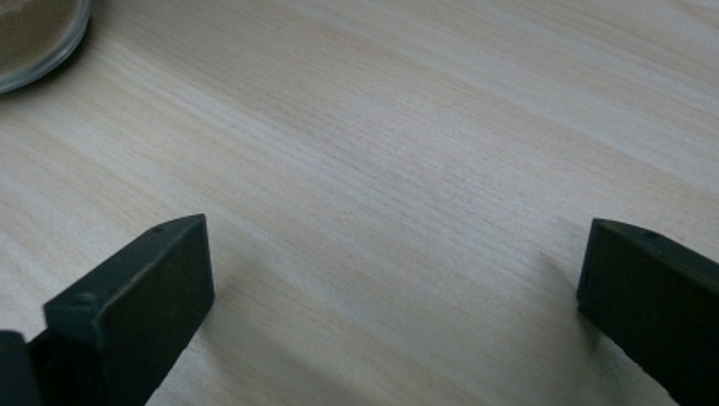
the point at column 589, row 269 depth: 87mm.
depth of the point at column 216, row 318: 121mm.
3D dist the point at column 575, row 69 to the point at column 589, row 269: 107mm.
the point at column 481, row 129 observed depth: 148mm.
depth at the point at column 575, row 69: 159mm.
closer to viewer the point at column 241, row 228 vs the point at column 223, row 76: The point at column 241, row 228.
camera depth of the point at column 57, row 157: 143mm.
